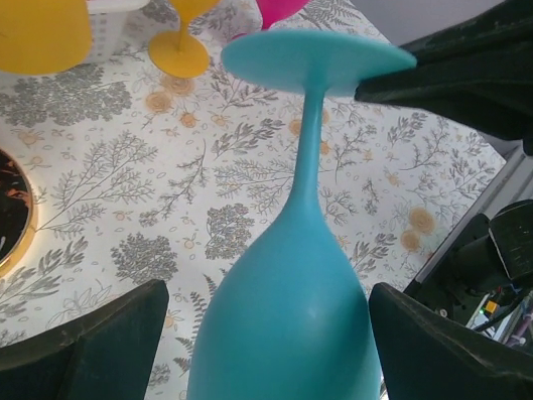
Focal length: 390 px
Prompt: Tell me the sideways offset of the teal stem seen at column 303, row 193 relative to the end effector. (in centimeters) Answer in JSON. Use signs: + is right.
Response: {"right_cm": 1.6}

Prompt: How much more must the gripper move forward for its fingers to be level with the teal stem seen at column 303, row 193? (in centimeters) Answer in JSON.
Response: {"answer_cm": 3.1}

